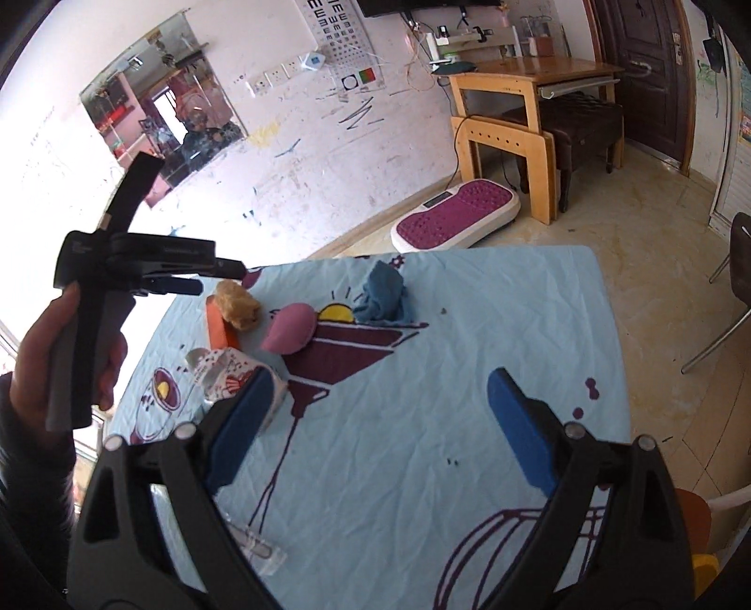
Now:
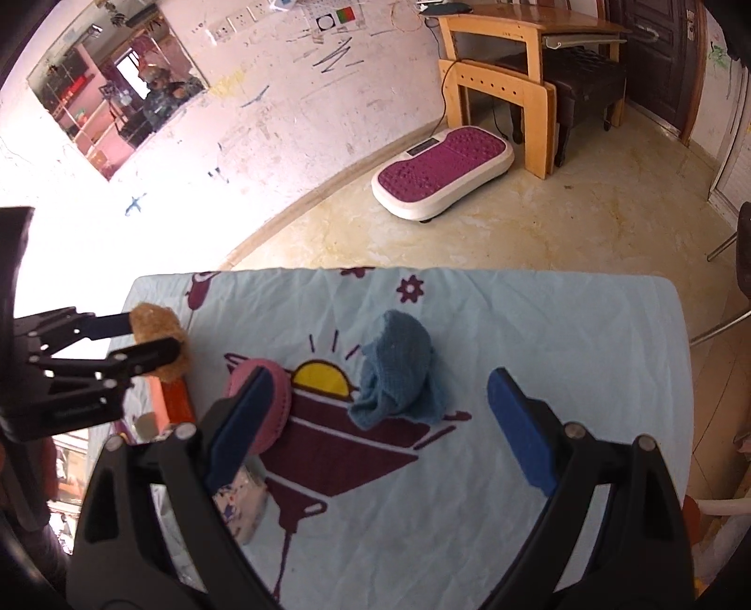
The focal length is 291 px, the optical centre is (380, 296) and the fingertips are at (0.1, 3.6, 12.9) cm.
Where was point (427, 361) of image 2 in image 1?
[400, 289]
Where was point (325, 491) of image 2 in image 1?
[329, 381]
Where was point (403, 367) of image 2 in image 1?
[384, 288]
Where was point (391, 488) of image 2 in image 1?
[374, 373]
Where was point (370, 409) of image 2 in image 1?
[363, 310]
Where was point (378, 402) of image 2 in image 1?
[368, 305]
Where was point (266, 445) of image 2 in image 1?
[293, 350]
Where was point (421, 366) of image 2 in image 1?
[396, 290]
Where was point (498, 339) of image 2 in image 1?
[448, 284]
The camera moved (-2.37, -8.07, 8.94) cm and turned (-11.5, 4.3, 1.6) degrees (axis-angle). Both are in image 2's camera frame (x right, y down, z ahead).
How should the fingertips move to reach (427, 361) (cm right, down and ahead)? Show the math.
Same point in image 1: (400, 289)
Lens distortion: small
Without the rotation = (400, 289) rotated by (11.5, -4.3, -1.6) degrees = (377, 229)
Shift in y = 229 - 361 = -132 px
Pixels from centre = 229 - 296 = -67 px
Depth = (focal length × move down - pixels from centre × move ahead) / shift = (291 × (-8.07) - (-67) × 8.94) / (-132) = (-2348.37 - (-598.98)) / (-132) = -1749.39 / (-132) = 13.3 cm
Right of the camera = (x - centre x) × depth / focal length = (427 - 380) × 13.3 / 291 = 2.1 cm
Down from the camera = (y - centre y) × depth / focal length = (361 - 296) × 13.3 / 291 = 3.0 cm
Offset = (right, down, depth) - fingertips = (2.1, 3.0, 13.3) - (0.1, 3.6, 12.9) = (2.0, -0.6, 0.4) cm
Would the fingertips close on that exact spot? maybe
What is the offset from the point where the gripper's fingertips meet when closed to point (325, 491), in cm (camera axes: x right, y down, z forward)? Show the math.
Same point in image 1: (329, 381)
Lens distortion: too large to triangulate
Estimated depth ≈ 12.6 cm
Right of the camera ≈ -3.0 cm
Down from the camera ≈ 10.4 cm
Offset = (right, down, depth) - fingertips = (-3.0, 10.4, 12.6) - (0.1, 3.6, 12.9) = (-3.1, 6.8, -0.3) cm
Would the fingertips close on that exact spot? no
